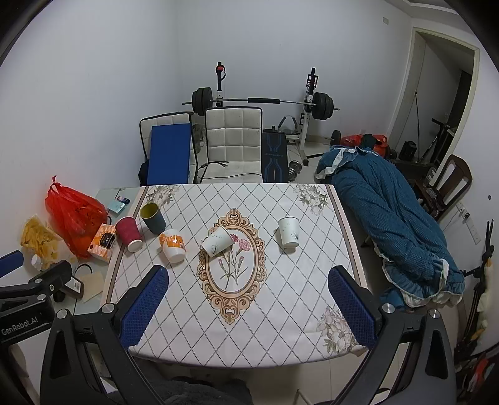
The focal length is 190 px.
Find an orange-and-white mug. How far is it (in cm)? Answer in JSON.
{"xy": [173, 244], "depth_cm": 55.1}
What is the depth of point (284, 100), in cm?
200.0
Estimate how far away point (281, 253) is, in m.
0.606
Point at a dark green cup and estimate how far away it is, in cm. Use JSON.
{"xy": [152, 217], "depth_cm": 57.8}
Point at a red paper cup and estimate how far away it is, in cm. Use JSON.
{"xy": [129, 233], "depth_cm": 56.8}
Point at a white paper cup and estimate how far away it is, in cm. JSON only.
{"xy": [216, 241], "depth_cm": 57.2}
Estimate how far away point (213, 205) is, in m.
0.736
